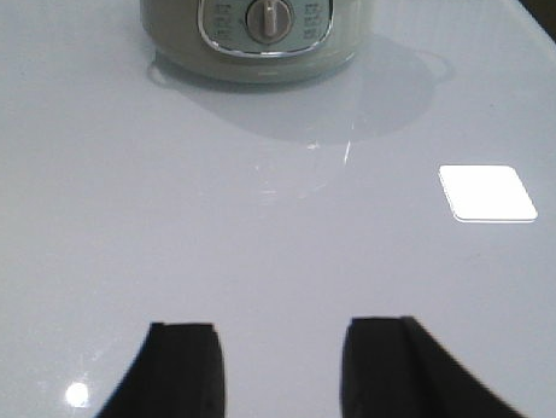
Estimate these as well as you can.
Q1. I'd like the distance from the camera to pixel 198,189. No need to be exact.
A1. 47 centimeters

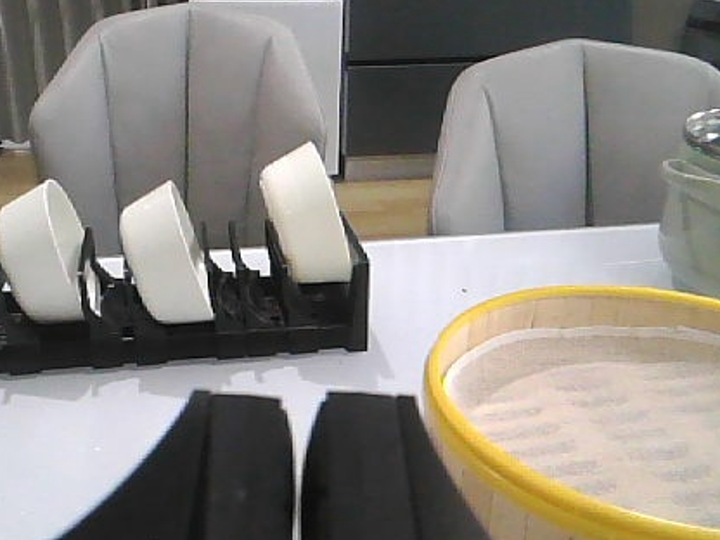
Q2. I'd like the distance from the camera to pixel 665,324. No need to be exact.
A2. 50 centimeters

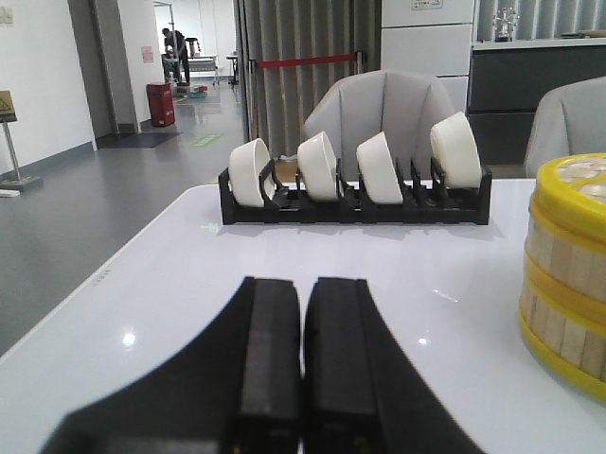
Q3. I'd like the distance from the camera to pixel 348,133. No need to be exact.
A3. 156 centimeters

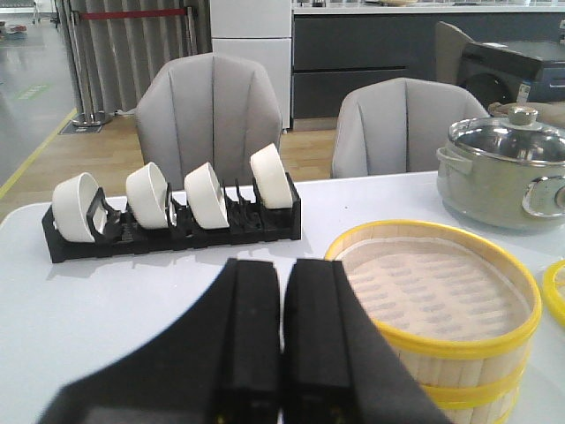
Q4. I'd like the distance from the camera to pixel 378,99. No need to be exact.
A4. 115 centimeters

